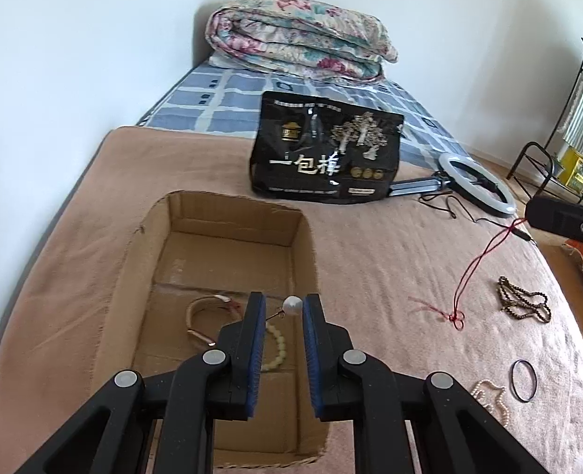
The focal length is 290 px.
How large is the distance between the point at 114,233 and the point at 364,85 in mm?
1087

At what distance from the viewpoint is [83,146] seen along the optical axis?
364 millimetres

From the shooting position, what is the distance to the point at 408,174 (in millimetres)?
569

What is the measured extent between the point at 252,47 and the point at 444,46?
47.45 inches

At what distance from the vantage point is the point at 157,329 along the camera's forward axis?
0.25 meters

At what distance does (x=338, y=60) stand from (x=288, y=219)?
92.7 centimetres

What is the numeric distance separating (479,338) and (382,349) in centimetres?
16.1

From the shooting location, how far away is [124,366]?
0.659 feet

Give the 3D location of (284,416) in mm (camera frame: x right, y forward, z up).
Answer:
(-5, 219, -158)

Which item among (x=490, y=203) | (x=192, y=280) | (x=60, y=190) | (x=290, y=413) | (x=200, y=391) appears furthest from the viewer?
(x=490, y=203)

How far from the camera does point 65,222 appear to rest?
11.86 inches

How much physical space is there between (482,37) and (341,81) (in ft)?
3.87

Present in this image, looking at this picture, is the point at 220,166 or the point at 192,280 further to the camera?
the point at 220,166

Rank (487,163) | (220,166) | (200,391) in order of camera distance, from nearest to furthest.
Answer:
(200,391), (220,166), (487,163)

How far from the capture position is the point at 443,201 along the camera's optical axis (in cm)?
53.6

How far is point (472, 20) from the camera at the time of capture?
1.09m

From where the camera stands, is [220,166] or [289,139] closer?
[289,139]

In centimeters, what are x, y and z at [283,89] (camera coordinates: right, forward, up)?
(-2.3, 83.5, 46.9)

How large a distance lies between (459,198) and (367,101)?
0.56 meters

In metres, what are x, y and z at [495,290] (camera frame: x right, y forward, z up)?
(0.339, 0.384, -0.092)

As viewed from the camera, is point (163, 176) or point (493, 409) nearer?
point (493, 409)

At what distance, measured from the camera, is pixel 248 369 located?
7.8 centimetres

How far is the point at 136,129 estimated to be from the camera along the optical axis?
45.8cm
